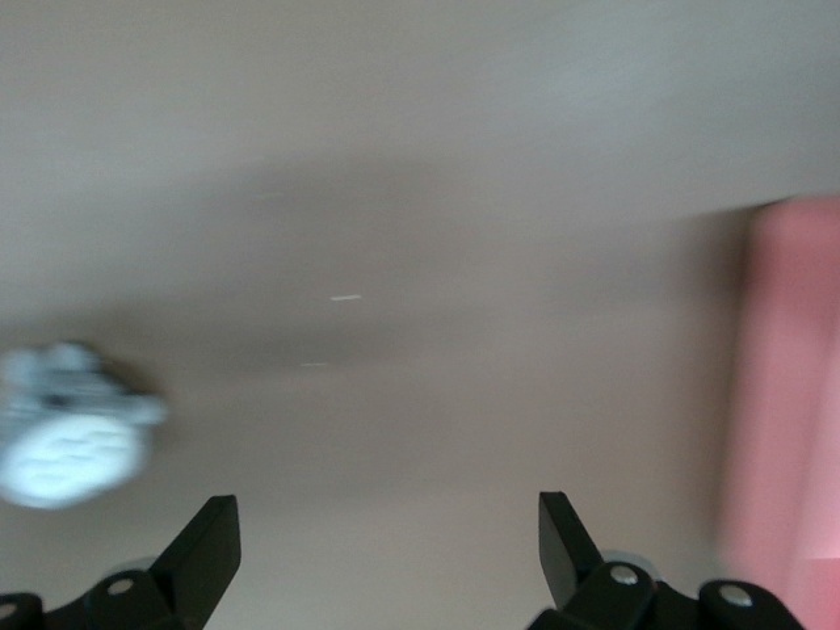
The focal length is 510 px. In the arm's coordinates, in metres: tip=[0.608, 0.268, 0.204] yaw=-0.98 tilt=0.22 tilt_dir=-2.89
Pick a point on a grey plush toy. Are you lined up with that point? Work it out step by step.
Grey plush toy: at (74, 425)
Spot straight below the gripper: (426, 307)
Gap right in the image ~ -0.253 m
Gap up in the image ~ -0.079 m
Image right, in the arm's axes = (cos(yaw), sin(yaw)) = (cos(-0.98), sin(-0.98)) = (0.557, -0.830)
Image up, in the arm's axes = (-sin(yaw), cos(yaw)) = (0.830, 0.557)
Move = gap right * image right + gap up * image up = -0.253 * (0.557, -0.830) + (-0.079) * (0.830, 0.557) = (-0.206, 0.166) m
Goal = tip + move = (0.608, 0.268) + (-0.206, 0.166) = (0.402, 0.434) m
Distance to move = sqrt((-0.206)**2 + 0.166**2) = 0.265 m
Lined up (within 0.02 m)? 0.265 >= 0.02, so no
